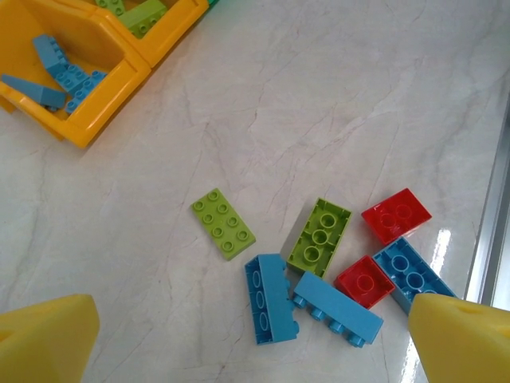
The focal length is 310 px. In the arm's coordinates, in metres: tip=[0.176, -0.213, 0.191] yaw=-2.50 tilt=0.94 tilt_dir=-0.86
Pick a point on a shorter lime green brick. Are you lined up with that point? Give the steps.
Shorter lime green brick: at (231, 234)
Where the gripper would land if it went straight down: (271, 336)
Offset right in the image: about -0.033 m
Offset up in the image: about 0.085 m
Image right, in the arm's axes = (cos(yaw), sin(yaw)) = (cos(-2.50), sin(-2.50)) = (-0.801, -0.598)
Image up, in the arm's axes = (-sin(yaw), cos(yaw)) = (0.598, -0.801)
Move = offset right * image right + offset up * image up = -0.033 * (-0.801, -0.598) + 0.085 * (0.598, -0.801) = (0.077, -0.048) m
Goal = tip + move = (0.176, -0.213) + (0.077, -0.048) = (0.253, -0.261) m
Length of the move = sqrt(0.077^2 + (-0.048)^2) = 0.091 m
Lined up (within 0.02 m)? 0.091 >= 0.02, so no
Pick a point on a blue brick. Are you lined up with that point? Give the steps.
Blue brick: at (351, 319)
Where the gripper would land if it went straight down: (271, 336)
Offset right in the image: about 0.058 m
Offset up in the image: about 0.011 m
Image right, in the arm's axes = (cos(yaw), sin(yaw)) = (cos(-2.50), sin(-2.50)) = (-0.801, -0.598)
Image up, in the arm's axes = (-sin(yaw), cos(yaw)) = (0.598, -0.801)
Move = offset right * image right + offset up * image up = 0.058 * (-0.801, -0.598) + 0.011 * (0.598, -0.801) = (-0.040, -0.043) m
Goal = tip + move = (0.176, -0.213) + (-0.040, -0.043) = (0.136, -0.256) m
Length of the move = sqrt((-0.040)^2 + (-0.043)^2) = 0.059 m
Lined up (within 0.02 m)? 0.059 >= 0.02, so no
